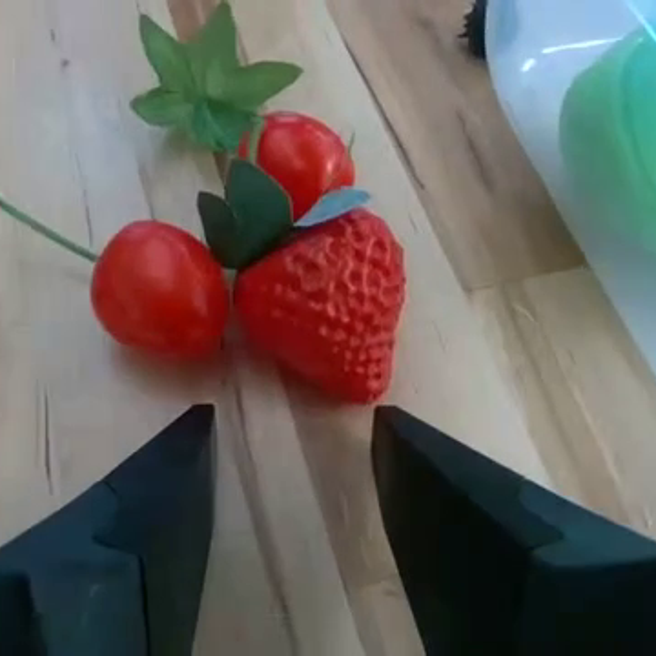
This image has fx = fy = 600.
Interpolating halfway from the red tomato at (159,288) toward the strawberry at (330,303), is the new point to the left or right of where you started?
right
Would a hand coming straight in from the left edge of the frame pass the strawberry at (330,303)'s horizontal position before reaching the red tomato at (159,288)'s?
no
